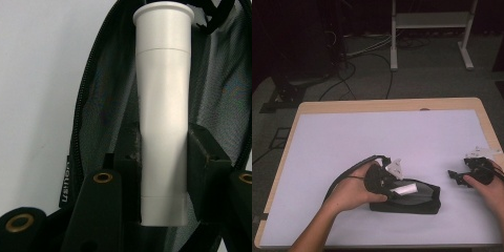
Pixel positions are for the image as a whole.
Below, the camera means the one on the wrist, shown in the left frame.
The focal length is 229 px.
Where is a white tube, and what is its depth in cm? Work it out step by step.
Location: (162, 105)
Opposite edges: (140, 113), (187, 113)
Span in the image = 187 - 140 = 47 px
Physical span ≈ 2.1 cm
Depth = focal length × physical span / span in the image = 229 × 2.1 / 47 = 10.2 cm
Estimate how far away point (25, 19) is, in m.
0.199
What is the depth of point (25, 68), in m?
0.190
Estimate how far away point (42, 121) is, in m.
0.181
